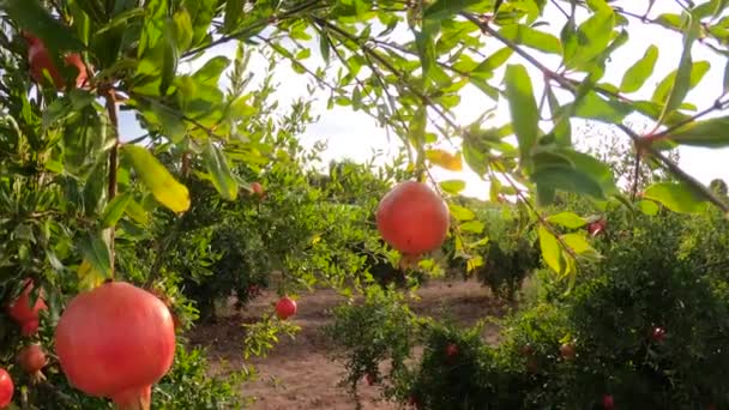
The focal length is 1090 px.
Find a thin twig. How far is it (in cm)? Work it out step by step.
Position in the image: (113, 168)
Edges: (113, 91), (113, 278)
Span in pixels = 278 - 91 = 187 px
Actual span ≈ 15.1 cm
Depth = focal length · actual span / span in pixels = 1090 · 15.1 / 187 = 88.0 cm
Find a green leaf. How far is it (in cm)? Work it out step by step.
Position in the image: (522, 109)
Edges: (516, 65), (529, 167)
Span in pixels = √((529 - 516)² + (167 - 65)²) = 103 px
Actual span ≈ 7.0 cm
Depth = focal length · actual span / span in pixels = 1090 · 7.0 / 103 = 74.1 cm
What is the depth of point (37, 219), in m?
1.26
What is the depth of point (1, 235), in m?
1.25
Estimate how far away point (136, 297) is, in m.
0.83
